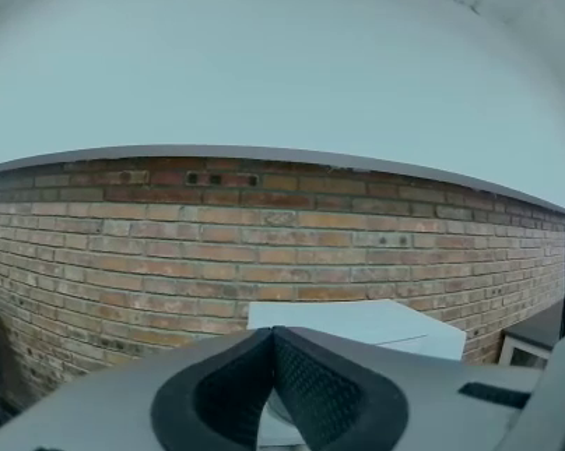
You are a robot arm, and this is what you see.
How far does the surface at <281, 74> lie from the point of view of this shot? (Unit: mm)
I'd say 569 mm.
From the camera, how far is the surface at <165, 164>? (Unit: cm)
Somewhere near 64.8 cm.
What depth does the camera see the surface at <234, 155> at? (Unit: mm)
607 mm from the camera.
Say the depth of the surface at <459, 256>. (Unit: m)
0.766 m.
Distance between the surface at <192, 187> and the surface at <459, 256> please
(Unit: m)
roughly 1.093 m
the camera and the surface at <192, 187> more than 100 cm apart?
no
